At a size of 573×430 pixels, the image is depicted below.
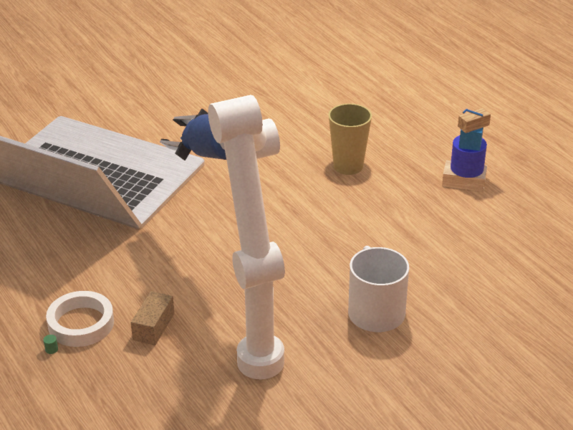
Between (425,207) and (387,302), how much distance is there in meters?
0.335

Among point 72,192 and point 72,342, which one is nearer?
point 72,342

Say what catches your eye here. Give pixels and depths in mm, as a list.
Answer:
- cube (470,140): 2007 mm

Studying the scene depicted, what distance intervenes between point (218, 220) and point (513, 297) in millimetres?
523

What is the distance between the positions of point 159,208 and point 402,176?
1.465ft

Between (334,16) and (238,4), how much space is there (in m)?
0.226

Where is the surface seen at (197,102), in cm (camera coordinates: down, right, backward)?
(-22.5, -17.9, -230.3)

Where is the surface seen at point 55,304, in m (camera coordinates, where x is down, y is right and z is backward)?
(0.140, -0.360, -1.788)

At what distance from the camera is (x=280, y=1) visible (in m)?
2.653

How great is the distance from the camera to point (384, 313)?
174.9 centimetres

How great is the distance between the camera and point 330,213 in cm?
201.0

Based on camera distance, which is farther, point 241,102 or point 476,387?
point 476,387

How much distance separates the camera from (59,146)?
2159mm

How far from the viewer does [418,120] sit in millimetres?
2249

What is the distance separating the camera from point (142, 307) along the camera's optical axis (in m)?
1.762

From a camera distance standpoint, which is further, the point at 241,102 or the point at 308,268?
the point at 308,268

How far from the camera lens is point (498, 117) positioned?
88.84 inches

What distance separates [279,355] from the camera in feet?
5.527
